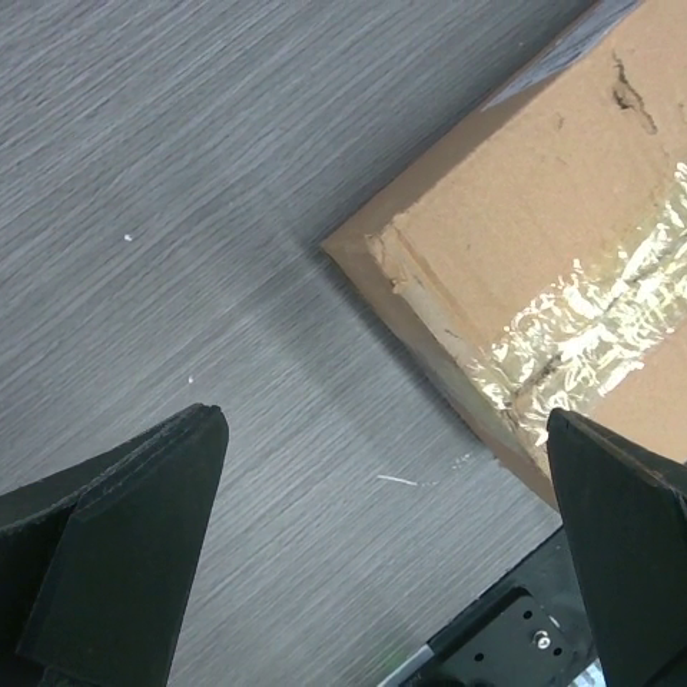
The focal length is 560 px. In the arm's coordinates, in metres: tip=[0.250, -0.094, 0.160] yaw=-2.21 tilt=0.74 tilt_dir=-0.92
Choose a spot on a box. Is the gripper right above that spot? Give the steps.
Box: at (619, 246)
Spot straight below the gripper: (315, 335)
Gap right in the picture ≈ 0.102 m
Gap up in the picture ≈ 0.046 m
Picture right, in the arm's axes = (cos(yaw), sin(yaw)) = (cos(-2.21), sin(-2.21)) = (-0.597, -0.803)
Picture up, in the arm's axes = (-sin(yaw), cos(yaw)) = (0.803, -0.597)
Move = gap right · picture right + gap up · picture up = 0.102 · (-0.597, -0.803) + 0.046 · (0.803, -0.597) = (-0.024, -0.109) m
New position = tip + move = (0.250, -0.094) + (-0.024, -0.109) = (0.226, -0.203) m
Distance to move = √((-0.024)² + (-0.109)²) = 0.112 m
Lined up (within 0.02 m)? 0.112 ≥ 0.02, so no
